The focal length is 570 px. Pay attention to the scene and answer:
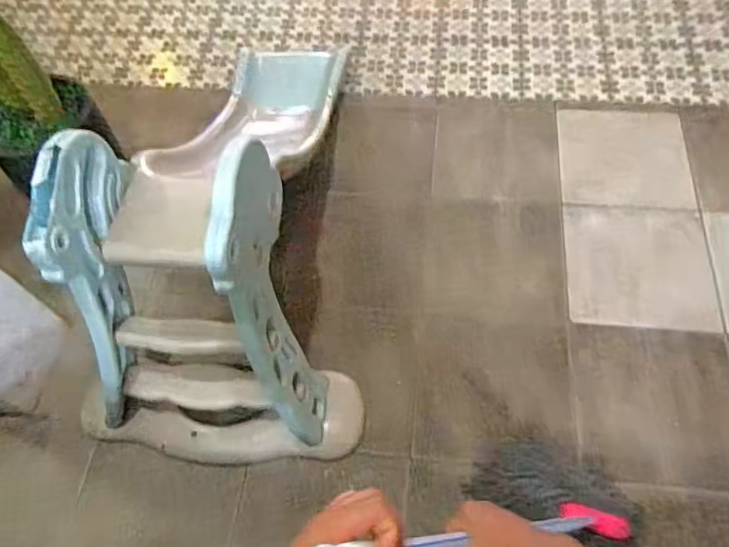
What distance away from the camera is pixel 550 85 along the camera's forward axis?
1.979 metres

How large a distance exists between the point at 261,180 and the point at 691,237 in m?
1.234

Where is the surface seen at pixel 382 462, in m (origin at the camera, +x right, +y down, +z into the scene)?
(0.044, 0.460, 1.381)

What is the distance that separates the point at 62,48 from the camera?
225.5 cm

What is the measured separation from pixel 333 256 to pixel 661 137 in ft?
3.580

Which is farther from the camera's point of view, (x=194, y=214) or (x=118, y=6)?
(x=118, y=6)

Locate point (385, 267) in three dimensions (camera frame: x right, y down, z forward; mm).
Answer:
(63, -17, 1678)

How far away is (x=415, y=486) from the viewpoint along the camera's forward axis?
1356 mm

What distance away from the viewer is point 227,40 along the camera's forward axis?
87.67 inches

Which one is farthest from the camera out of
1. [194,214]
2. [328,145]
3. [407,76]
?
[407,76]

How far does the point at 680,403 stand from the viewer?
146.4 centimetres

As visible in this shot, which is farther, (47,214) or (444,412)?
(444,412)

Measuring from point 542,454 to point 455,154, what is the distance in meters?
0.950

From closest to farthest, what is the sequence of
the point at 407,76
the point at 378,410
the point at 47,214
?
the point at 47,214 < the point at 378,410 < the point at 407,76

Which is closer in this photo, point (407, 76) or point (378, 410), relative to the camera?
point (378, 410)

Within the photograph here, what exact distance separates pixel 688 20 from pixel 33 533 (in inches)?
104.90

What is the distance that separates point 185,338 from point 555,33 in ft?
5.724

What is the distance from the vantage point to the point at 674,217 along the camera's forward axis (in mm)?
1632

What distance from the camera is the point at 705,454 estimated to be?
141.4 centimetres

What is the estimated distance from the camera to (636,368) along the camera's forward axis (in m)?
1.476

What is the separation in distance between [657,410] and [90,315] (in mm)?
1354

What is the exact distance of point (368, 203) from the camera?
5.762 ft

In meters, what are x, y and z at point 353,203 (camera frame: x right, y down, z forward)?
(-0.035, -0.217, 1.755)
